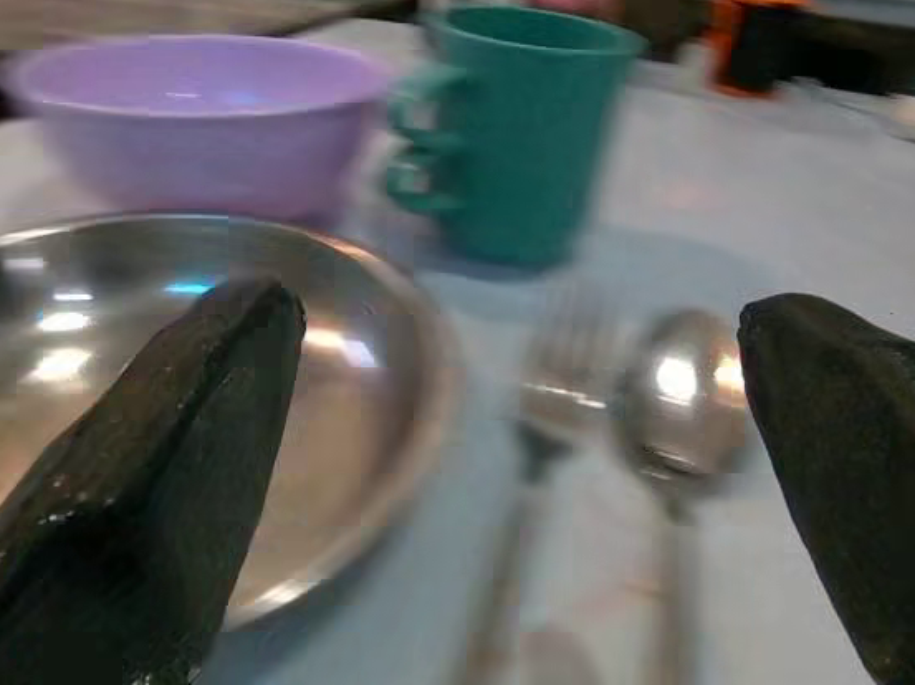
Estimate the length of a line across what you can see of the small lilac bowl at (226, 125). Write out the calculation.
Real span ≈ 11.4 cm
Endpoints: (26, 115), (367, 133)
Span in pixels = √((367 − 26)² + (133 − 115)²) = 341 px
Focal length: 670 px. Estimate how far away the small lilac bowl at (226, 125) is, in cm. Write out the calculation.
Depth = focal length × real span / span in pixels = 670 × 11.4 / 341 = 22.4 cm
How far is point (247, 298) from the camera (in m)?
0.085
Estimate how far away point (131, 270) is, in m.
0.219
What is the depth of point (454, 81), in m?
0.231
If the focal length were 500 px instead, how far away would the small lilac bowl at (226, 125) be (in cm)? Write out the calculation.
Depth = focal length × real span / span in pixels = 500 × 11.4 / 341 = 16.7 cm
